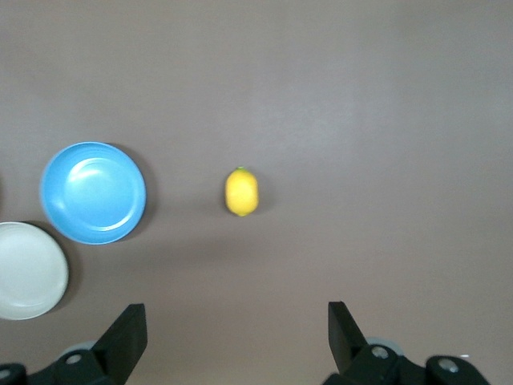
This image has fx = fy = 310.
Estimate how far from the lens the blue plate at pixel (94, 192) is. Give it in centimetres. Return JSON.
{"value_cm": 60.6}
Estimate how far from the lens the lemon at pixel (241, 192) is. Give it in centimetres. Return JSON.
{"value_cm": 55.3}
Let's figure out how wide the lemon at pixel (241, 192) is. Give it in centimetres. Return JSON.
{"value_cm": 6.4}
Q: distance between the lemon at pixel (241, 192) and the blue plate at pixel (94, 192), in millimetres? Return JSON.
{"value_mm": 296}
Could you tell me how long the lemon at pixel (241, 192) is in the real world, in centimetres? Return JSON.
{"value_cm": 9.0}
